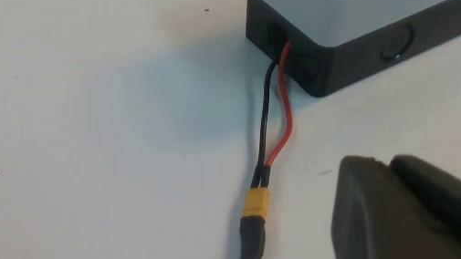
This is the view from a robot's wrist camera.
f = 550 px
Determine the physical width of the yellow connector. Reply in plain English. That'd be about 0.010 m.
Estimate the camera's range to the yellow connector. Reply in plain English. About 0.253 m.
